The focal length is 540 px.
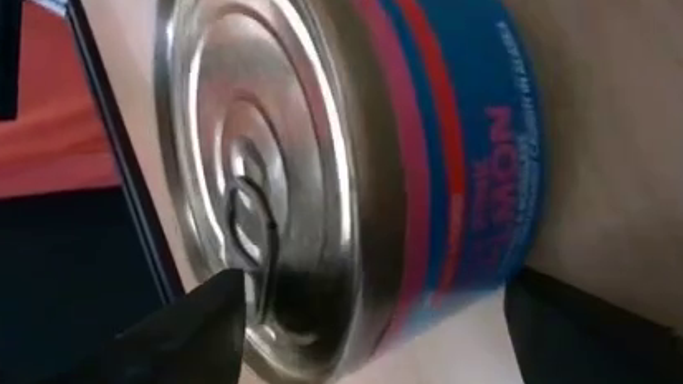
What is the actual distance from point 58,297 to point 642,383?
1923 mm

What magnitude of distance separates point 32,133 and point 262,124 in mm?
2224

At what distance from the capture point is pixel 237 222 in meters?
0.111

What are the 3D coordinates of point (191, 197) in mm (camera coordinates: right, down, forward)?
(-36, 1, 129)

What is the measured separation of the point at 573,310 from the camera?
3.18 inches

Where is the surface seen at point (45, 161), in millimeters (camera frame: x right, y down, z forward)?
(-1121, -116, 2007)

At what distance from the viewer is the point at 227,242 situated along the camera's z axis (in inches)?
4.58

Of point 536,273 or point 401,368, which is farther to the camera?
point 401,368

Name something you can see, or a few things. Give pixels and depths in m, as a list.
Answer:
- can (369,149): 0.077 m

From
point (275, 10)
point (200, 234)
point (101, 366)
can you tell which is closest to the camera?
point (101, 366)

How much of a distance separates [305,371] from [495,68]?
0.061 metres

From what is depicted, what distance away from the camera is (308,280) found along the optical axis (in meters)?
0.091

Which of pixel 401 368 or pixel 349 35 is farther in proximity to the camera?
pixel 401 368

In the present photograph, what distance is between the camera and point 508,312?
0.103 metres

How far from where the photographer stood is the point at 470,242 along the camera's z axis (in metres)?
0.088

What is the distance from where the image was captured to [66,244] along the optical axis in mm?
1856

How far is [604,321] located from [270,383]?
62mm

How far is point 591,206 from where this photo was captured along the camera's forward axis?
3.72 inches
